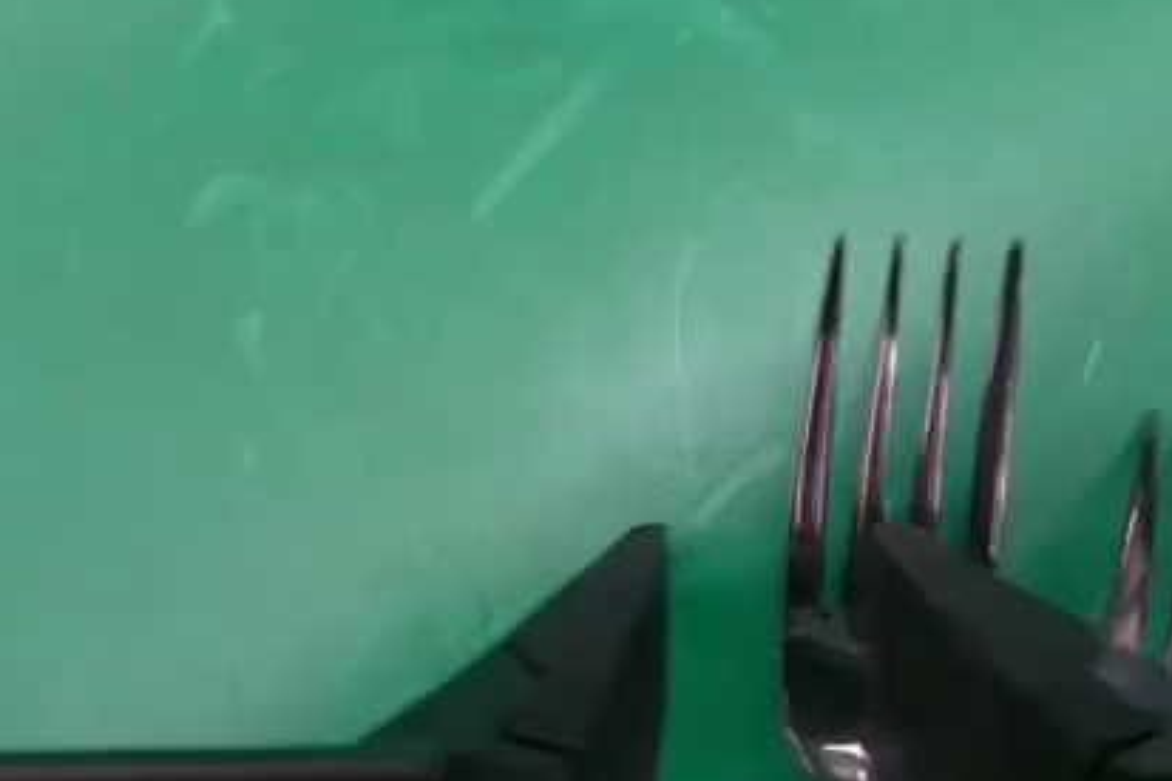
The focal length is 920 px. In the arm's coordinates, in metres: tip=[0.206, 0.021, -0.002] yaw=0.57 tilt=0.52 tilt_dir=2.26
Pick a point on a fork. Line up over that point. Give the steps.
Fork: pixel (849, 756)
Where the gripper would land: (768, 566)
Gap right in the picture ~ 0.008 m
Gap up in the picture ~ -0.022 m
Picture right, in the arm's axes = (cos(yaw), sin(yaw)) = (cos(0.57), sin(0.57)) = (0.842, 0.540)
Picture up, in the arm's axes = (-sin(yaw), cos(yaw)) = (-0.540, 0.842)
Move = gap right * picture right + gap up * picture up = 0.008 * (0.842, 0.540) + (-0.022) * (-0.540, 0.842) = (0.019, -0.014) m
New position = tip + move = (0.206, 0.021) + (0.019, -0.014) = (0.225, 0.007) m
Distance to move = sqrt(0.019**2 + (-0.014)**2) = 0.024 m
Lined up before the move (within 0.02 m)? 0.024 >= 0.02, so no
